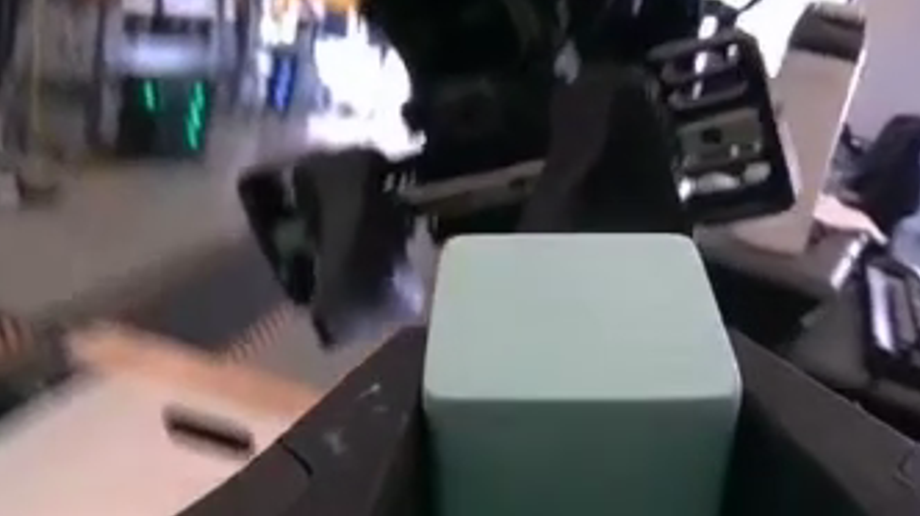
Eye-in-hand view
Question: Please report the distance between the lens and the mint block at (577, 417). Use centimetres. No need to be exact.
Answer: approximately 9 centimetres

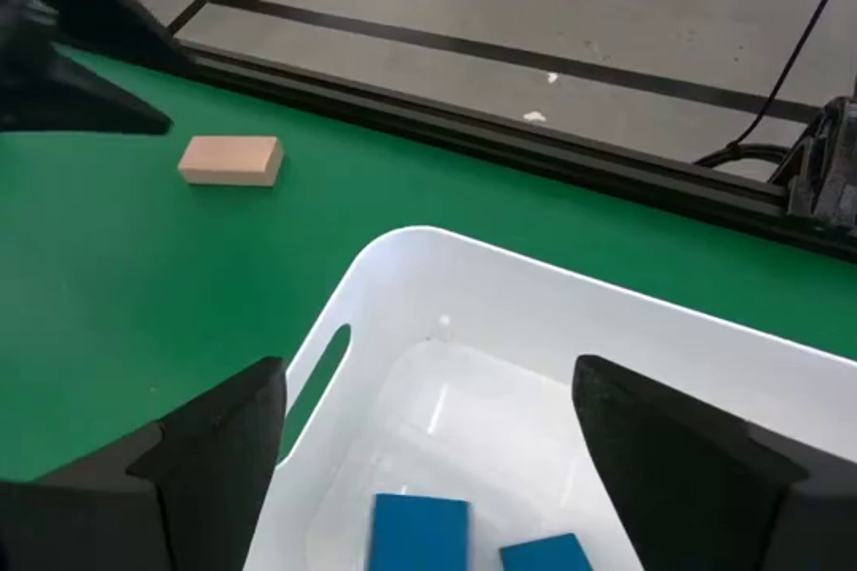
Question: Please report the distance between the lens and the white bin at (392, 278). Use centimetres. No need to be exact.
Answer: approximately 20 centimetres

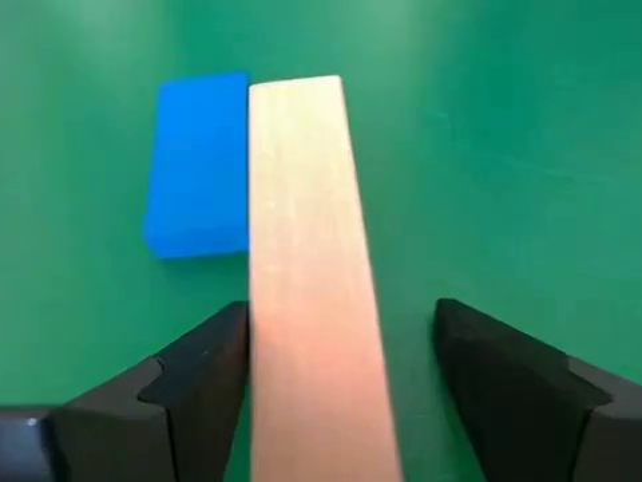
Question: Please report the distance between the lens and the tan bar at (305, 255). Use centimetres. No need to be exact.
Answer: approximately 10 centimetres

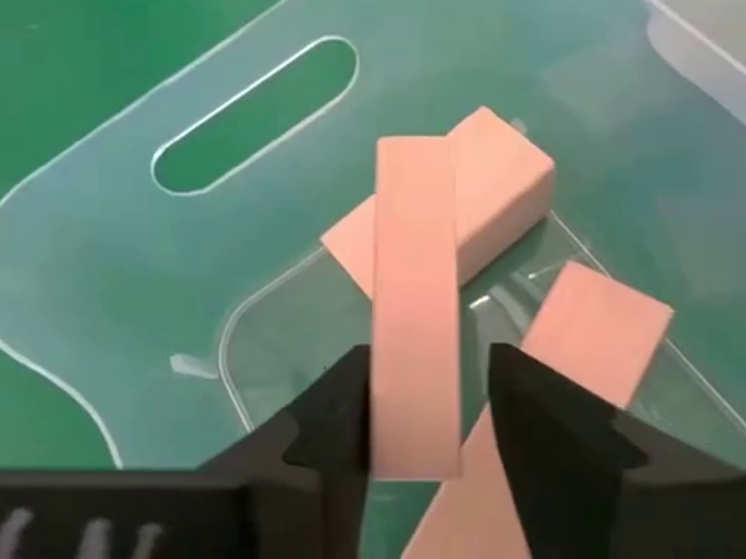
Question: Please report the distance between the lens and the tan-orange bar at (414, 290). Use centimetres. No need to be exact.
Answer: approximately 9 centimetres

